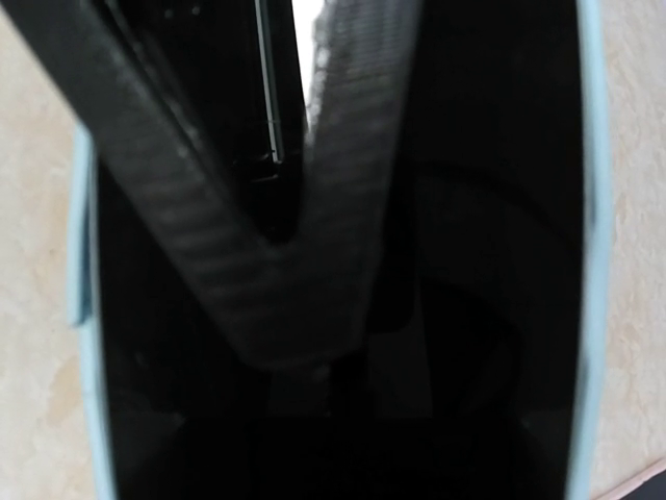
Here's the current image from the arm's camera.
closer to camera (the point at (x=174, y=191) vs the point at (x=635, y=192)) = the point at (x=174, y=191)
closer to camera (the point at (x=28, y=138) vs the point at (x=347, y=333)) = the point at (x=347, y=333)
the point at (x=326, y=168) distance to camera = 6.2 centimeters
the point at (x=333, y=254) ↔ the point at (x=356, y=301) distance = 0.7 centimeters
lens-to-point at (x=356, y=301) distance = 6.8 centimeters
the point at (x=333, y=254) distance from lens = 6.6 centimeters
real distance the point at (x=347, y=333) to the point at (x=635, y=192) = 42.1 centimeters
